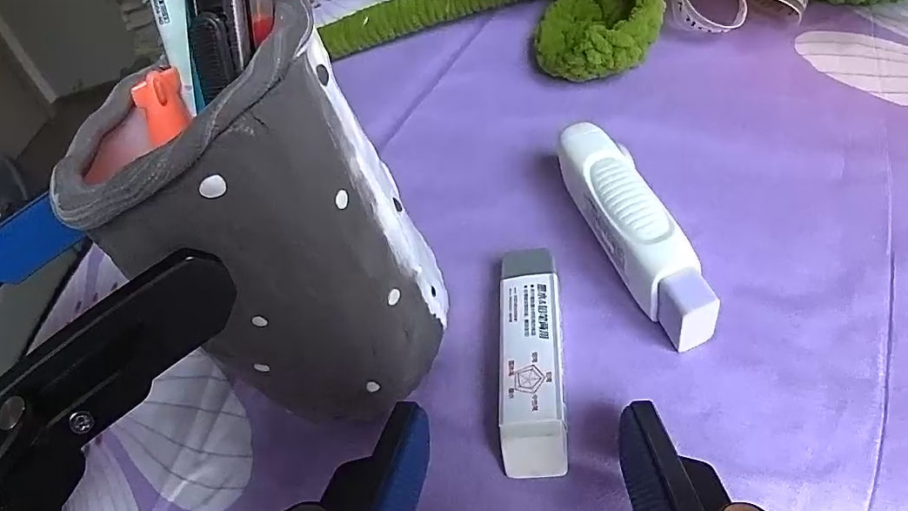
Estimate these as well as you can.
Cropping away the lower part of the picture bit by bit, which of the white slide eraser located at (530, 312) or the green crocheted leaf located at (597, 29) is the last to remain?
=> the green crocheted leaf
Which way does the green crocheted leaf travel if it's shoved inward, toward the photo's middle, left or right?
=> left
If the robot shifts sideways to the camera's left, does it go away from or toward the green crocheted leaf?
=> away from
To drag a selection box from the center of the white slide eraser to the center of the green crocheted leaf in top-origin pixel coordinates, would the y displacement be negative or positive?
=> negative
